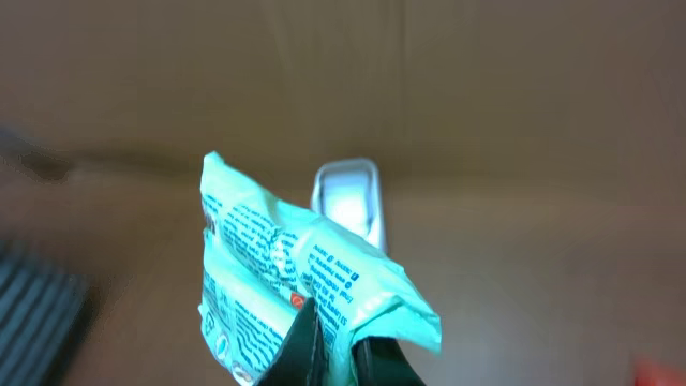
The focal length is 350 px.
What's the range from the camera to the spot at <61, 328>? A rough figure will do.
47 cm
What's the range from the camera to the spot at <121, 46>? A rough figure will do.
48 cm
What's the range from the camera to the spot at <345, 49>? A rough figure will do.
43 cm
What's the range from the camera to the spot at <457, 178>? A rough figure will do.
50 cm
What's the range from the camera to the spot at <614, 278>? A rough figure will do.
39 cm
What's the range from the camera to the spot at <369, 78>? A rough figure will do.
46 cm
